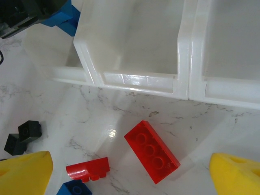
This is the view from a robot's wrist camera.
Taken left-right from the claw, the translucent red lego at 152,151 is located 2.4 centimeters right.
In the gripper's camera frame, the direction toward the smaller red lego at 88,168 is down.
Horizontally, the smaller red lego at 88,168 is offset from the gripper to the left.
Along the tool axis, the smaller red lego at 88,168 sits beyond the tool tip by 6.6 centimeters.
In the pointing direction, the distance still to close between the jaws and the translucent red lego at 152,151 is 7.1 centimeters.
